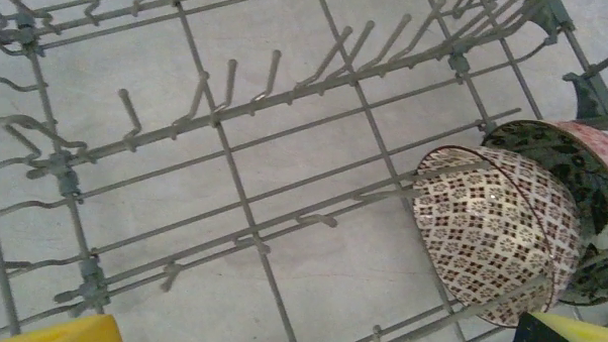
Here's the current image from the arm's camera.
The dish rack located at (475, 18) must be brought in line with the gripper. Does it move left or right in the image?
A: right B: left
B
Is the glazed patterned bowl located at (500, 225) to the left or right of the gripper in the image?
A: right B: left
A
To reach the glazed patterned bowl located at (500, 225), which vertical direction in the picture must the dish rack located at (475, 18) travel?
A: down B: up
A
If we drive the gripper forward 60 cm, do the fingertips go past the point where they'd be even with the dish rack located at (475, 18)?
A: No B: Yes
B
